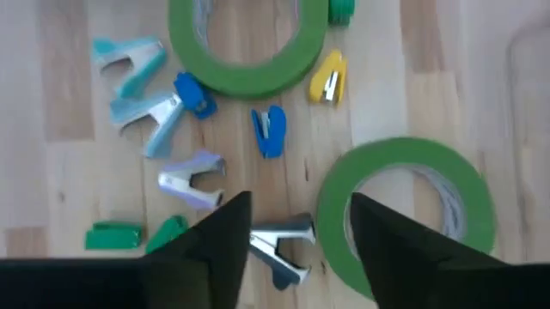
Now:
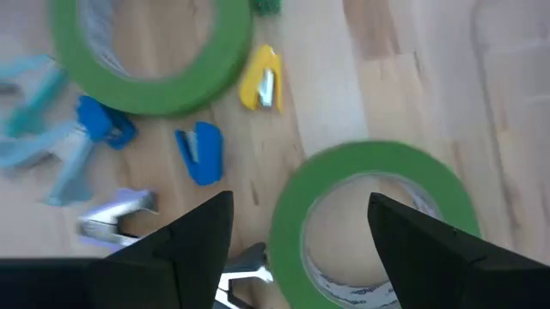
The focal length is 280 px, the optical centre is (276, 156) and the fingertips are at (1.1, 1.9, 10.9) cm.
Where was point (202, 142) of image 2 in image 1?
[273, 123]
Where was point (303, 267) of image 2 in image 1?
[345, 235]
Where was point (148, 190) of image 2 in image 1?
[220, 155]
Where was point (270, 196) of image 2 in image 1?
[318, 174]
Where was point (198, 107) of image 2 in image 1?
[272, 94]
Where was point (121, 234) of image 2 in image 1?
[192, 188]
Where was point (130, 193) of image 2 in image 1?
[205, 156]
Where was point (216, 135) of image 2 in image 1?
[285, 117]
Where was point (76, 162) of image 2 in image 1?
[167, 125]
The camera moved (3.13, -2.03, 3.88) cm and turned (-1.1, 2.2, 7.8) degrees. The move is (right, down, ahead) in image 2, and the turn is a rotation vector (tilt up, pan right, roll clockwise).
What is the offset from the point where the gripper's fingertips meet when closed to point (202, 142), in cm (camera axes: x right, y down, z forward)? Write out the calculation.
In image 1: (273, 123)
Lens distortion: small
Without the rotation = (273, 123) rotated by (1.1, -2.2, -7.8) degrees = (257, 119)
Shift in x = 257 - 202 = 55 px
Pixels from centre = 257 - 276 = -19 px
Depth = (focal length * move right - pixels from centre * move ahead) / shift = (280 * 3.13 - (-19) * 3.88) / 55 = (876.4 - (-73.72)) / 55 = 950.12 / 55 = 17.3 cm
Right of the camera = (x - centre x) * depth / focal length = (202 - 276) * 17.3 / 280 = -4.6 cm
Down from the camera = (y - centre y) * depth / focal length = (142 - 156) * 17.3 / 280 = -0.9 cm
Offset = (right, down, depth) - fingertips = (-4.6, -0.9, 17.3) - (1.1, 1.9, 10.9) = (-5.7, -2.8, 6.4) cm
Is that point where the fingertips would close? no
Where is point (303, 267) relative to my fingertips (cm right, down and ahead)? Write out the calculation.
In image 1: (345, 235)
Lens distortion: small
Without the rotation = (345, 235) rotated by (1.1, -2.2, -7.8) degrees = (343, 219)
Shift in y = 219 - 267 = -48 px
Pixels from centre = 219 - 156 = 63 px
Depth = (focal length * move down - pixels from centre * move ahead) / shift = (280 * (-2.03) - 63 * 3.88) / (-48) = (-568.4 - 244.44) / (-48) = -812.84 / (-48) = 16.9 cm
Right of the camera = (x - centre x) * depth / focal length = (303 - 276) * 16.9 / 280 = 1.6 cm
Down from the camera = (y - centre y) * depth / focal length = (267 - 156) * 16.9 / 280 = 6.7 cm
Offset = (right, down, depth) - fingertips = (1.6, 6.7, 16.9) - (1.1, 1.9, 10.9) = (0.5, 4.8, 6.0) cm
Is that point where the fingertips would close? no
